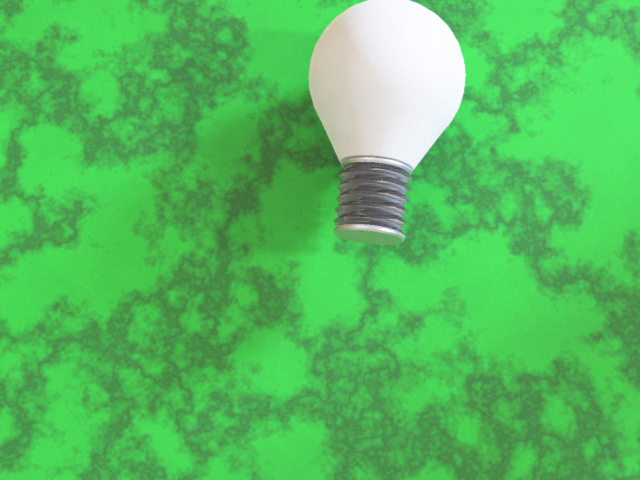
### Let me know the depth of the spot at pixel x=20, y=14. Answer in m.
0.37m

### Let me know the depth of the spot at pixel x=425, y=49. Answer in m.
0.31m

### Let me know the depth of the bulb seen at x=383, y=107. Answer in m.
0.31m

### Let me know the depth of the spot at pixel x=382, y=100. Answer in m.
0.31m

### Let me know the depth of the spot at pixel x=384, y=185. Answer in m.
0.32m

### Let me know the depth of the spot at pixel x=446, y=31. Answer in m.
0.32m

### Range to the spot at pixel x=122, y=315? Answer in m.
0.35m

